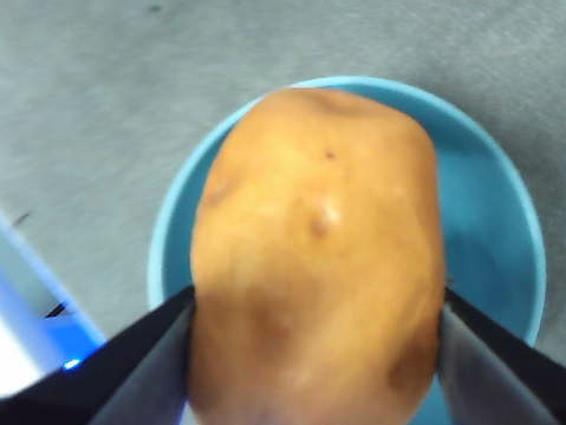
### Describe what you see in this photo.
A gripper is holding a rounded, orange-brown object that looks like a potato, close to the camera. Behind it is a round blue container on a grey surface. Part of a blue and white object shows at the left edge.

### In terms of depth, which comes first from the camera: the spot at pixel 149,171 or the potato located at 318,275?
The potato located at 318,275

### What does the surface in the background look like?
Plain grey and slightly speckled.

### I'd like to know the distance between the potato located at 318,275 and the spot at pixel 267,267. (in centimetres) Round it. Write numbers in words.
One centimetre

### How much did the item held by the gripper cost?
Can't tell from the photo.

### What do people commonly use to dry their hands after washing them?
A towel.

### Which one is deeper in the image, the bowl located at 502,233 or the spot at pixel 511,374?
The bowl located at 502,233

